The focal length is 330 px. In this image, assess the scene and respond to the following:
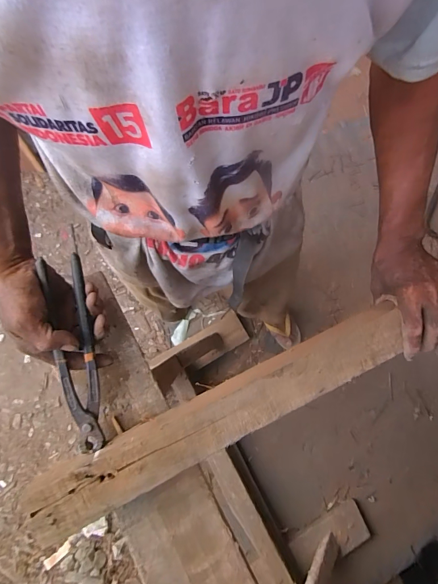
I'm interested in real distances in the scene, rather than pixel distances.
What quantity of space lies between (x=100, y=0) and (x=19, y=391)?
1.341m

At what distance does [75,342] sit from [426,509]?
4.161 feet

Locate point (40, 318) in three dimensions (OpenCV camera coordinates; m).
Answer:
(-0.188, 0.025, 0.358)

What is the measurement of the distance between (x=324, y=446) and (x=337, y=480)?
0.330 feet

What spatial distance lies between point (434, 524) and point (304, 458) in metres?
0.439

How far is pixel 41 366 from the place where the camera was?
124.3 centimetres

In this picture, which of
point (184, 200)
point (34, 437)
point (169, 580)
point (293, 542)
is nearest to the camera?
point (184, 200)

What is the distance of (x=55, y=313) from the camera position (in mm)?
384

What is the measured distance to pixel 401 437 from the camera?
3.770ft

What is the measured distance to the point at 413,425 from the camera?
1.159 meters

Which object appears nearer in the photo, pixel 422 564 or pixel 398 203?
pixel 398 203

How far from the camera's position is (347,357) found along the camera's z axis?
41.5 cm

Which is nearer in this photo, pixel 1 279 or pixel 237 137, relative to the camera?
pixel 237 137

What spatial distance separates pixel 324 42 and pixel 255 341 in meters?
1.100

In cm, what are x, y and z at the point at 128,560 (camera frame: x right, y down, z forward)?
(-27.2, 79.7, 109.9)

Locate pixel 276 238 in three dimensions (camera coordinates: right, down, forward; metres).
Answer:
(0.087, -0.083, 0.486)

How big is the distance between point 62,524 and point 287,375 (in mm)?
276

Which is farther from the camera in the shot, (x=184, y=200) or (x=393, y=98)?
(x=393, y=98)

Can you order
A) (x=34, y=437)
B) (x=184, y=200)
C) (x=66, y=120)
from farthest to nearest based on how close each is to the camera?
(x=34, y=437), (x=184, y=200), (x=66, y=120)

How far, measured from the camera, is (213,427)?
39.0cm

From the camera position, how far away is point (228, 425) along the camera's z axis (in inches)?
15.43

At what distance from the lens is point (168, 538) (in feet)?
1.325

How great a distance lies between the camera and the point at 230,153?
25.2 cm
